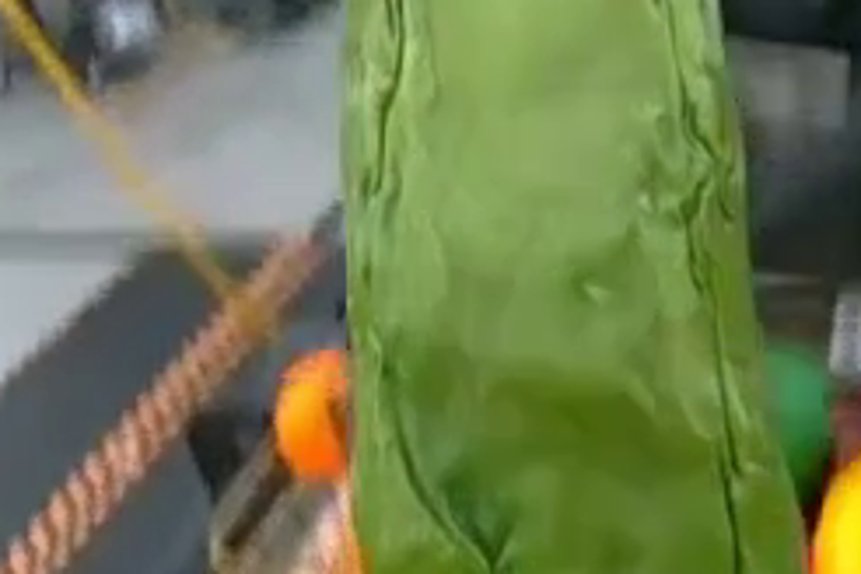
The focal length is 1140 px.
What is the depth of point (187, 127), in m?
3.945
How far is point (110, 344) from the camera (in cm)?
270.3
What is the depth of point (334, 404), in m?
0.439
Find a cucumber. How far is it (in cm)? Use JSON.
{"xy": [572, 418], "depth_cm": 7.8}
